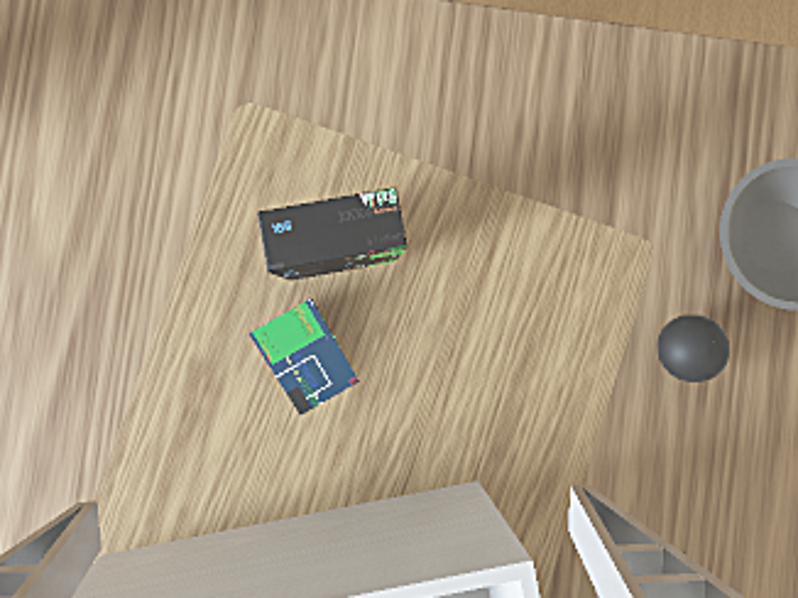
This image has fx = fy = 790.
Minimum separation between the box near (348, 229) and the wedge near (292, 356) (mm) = 13
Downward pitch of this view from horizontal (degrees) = 87
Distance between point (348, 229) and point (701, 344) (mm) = 221
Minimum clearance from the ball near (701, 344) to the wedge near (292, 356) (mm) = 177
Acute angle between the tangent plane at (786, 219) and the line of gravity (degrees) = 89
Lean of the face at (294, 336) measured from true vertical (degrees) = 70
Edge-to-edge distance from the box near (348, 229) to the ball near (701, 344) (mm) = 161
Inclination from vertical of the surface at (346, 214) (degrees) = 90
